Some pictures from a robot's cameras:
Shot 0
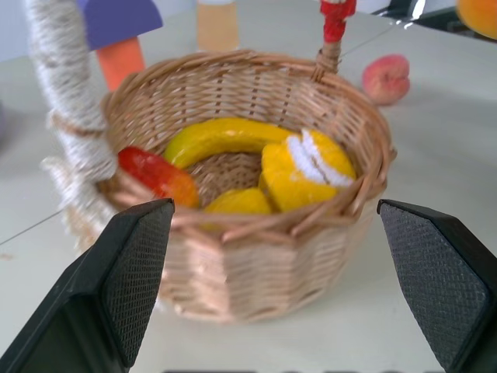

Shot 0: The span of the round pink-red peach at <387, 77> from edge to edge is 5.7 centimetres.
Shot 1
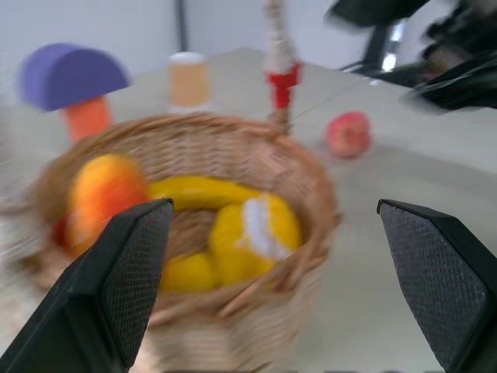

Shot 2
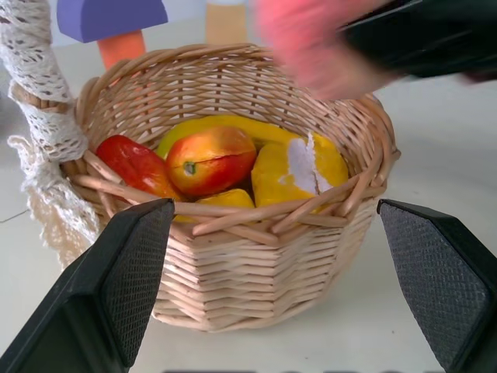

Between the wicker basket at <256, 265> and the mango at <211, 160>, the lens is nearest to the wicker basket.
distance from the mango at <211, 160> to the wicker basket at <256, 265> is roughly 8.7 centimetres
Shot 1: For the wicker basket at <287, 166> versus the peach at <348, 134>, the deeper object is the peach.
